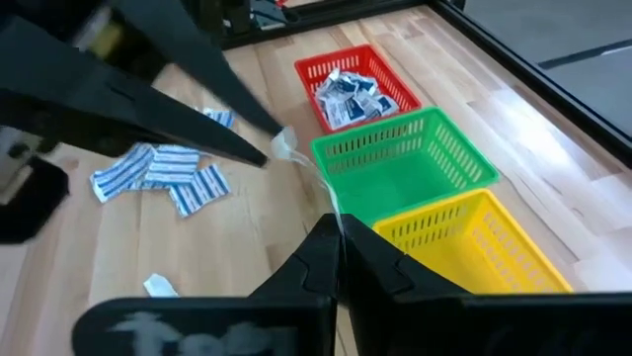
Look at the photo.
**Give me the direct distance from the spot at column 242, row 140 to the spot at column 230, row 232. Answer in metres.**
0.268 metres

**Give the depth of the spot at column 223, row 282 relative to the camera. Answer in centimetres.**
30.9 centimetres

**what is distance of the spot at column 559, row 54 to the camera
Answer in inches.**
74.6 inches

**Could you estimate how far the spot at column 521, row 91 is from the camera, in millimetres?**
445 millimetres

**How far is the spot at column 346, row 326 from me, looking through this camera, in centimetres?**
27.5 centimetres

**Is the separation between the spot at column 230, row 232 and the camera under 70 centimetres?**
Yes

